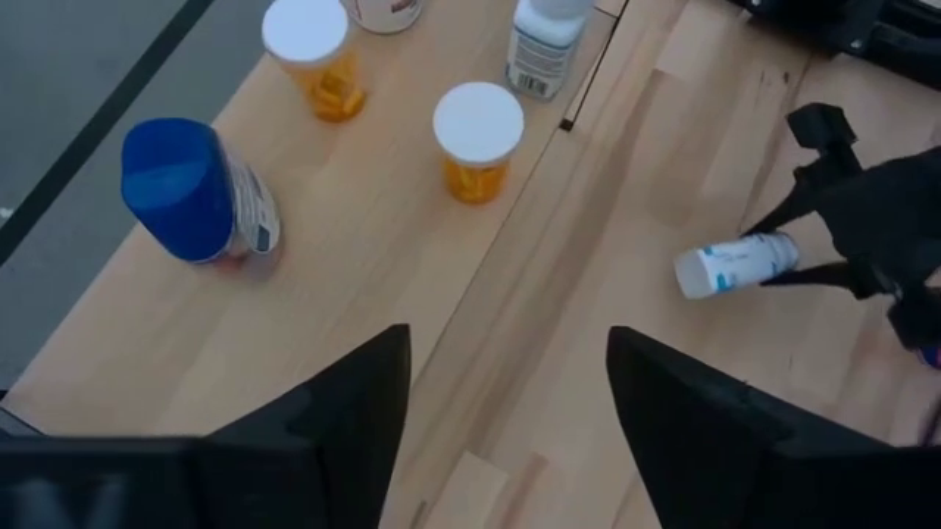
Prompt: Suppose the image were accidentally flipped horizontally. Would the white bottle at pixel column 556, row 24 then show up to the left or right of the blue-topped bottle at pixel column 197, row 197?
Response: left

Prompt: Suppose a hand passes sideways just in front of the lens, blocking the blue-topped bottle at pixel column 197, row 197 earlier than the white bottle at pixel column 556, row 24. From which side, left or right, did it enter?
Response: left

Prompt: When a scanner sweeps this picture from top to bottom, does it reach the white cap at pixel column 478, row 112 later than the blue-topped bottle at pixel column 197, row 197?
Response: no

